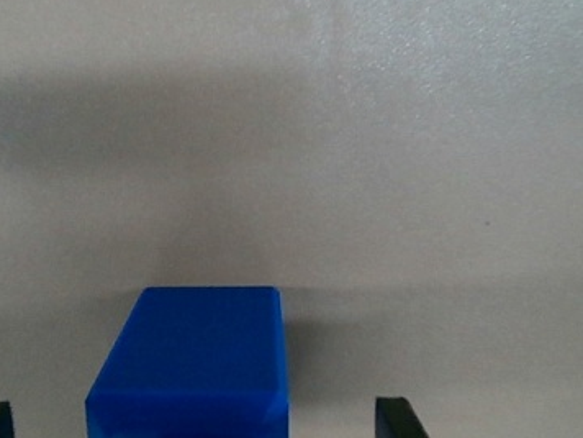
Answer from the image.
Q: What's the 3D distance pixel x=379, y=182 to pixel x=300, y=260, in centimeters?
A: 3.5cm
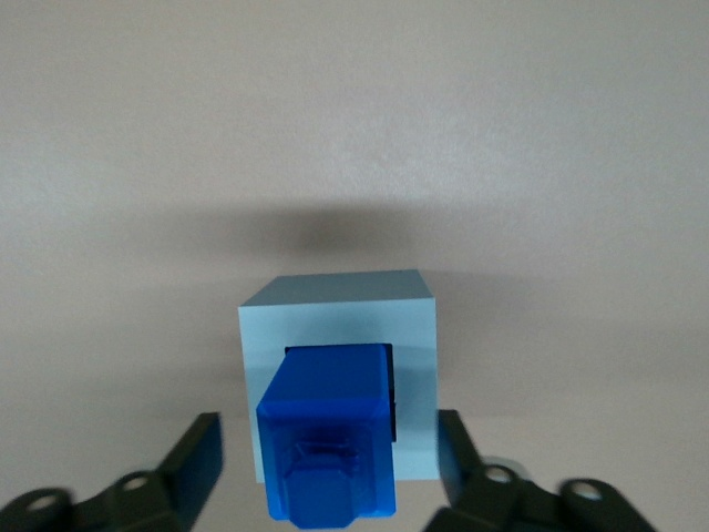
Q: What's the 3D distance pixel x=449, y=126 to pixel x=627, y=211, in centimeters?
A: 12.2cm
